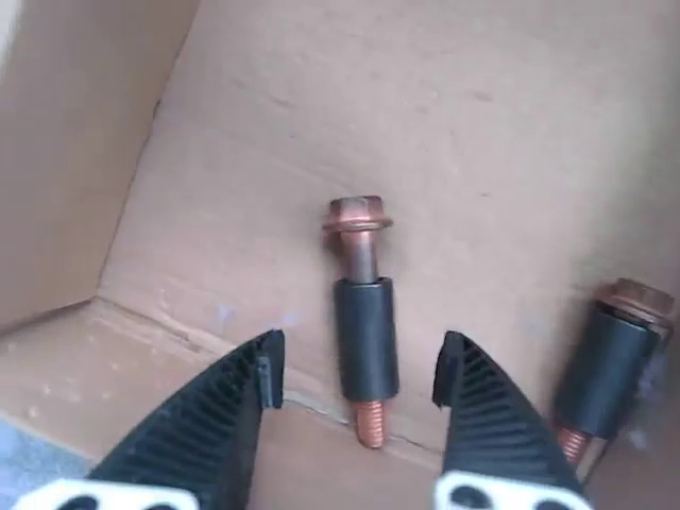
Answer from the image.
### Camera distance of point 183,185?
Approximately 0.155m.

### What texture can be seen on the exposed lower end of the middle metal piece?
It has ridged screw threads.

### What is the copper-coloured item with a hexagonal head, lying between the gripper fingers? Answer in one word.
Bolt

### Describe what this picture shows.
A gripper's two black fingers reach into a brown cardboard box holding two copper-coloured bolts, each with a black sleeve around it.

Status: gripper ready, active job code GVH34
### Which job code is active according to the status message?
GVH34

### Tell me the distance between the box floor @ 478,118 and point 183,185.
Approximately 0.095m.

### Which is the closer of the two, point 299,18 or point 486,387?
Point 486,387.

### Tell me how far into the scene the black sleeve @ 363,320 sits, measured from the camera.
Approximately 0.145m.

